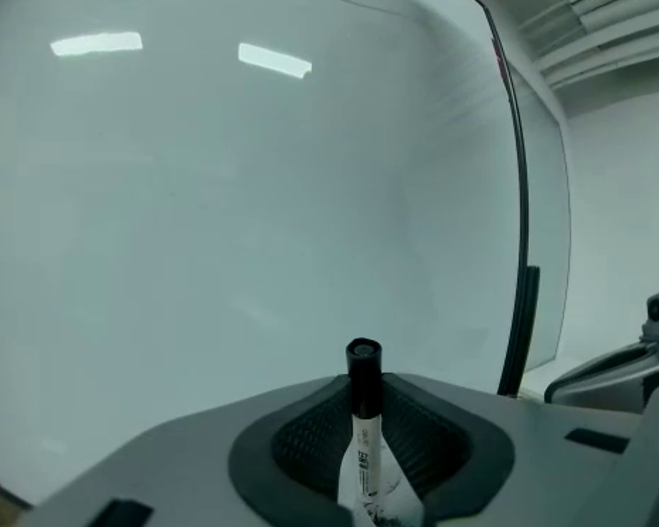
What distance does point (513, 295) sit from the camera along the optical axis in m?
0.193

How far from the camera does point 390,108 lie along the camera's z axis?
0.461 ft

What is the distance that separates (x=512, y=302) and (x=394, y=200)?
195 millimetres

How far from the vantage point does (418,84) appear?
0.149 metres

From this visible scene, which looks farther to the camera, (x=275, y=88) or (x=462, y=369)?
(x=462, y=369)

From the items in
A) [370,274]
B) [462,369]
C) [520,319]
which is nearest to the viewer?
[370,274]

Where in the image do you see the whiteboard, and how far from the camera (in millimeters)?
[189,200], 104 millimeters

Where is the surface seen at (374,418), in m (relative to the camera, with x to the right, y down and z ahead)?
(0.023, 0.087, 0.100)

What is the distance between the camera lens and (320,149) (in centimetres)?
12.5

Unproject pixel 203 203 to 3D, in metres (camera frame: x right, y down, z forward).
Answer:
(-0.067, -0.032, 0.107)

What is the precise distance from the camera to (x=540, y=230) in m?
0.697

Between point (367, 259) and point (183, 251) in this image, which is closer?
point (183, 251)

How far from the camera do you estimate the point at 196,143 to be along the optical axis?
0.341 feet

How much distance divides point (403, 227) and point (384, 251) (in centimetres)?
2.3

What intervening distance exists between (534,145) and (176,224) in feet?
4.534

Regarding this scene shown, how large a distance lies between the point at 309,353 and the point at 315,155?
0.121 m

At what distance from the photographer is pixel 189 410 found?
10.1 cm

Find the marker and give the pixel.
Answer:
(367, 469)

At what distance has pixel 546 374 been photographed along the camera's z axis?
628mm
